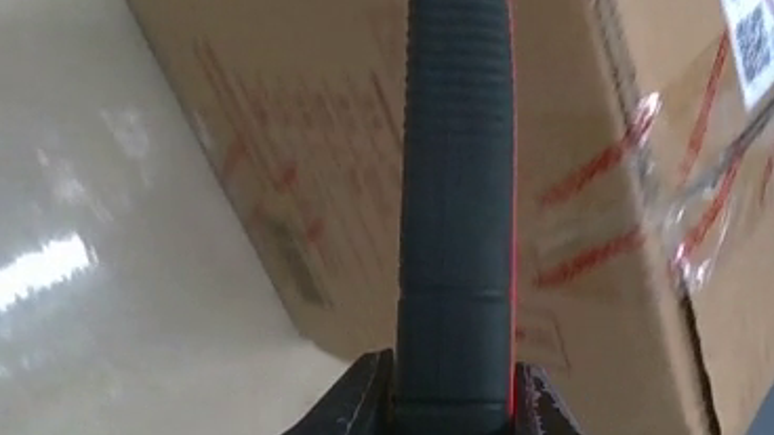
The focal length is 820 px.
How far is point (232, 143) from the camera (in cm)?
28.6
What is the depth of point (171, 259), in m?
0.300
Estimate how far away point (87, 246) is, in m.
0.276
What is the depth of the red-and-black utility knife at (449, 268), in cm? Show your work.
Physical size ≈ 1.6 cm
Edges: (400, 268), (514, 269)
Apparent size = √((514 − 400)² + (269 − 268)²) = 114 px
Depth = focal length × physical size ÷ apparent size = 820 × 1.6 ÷ 114 = 11.5 cm
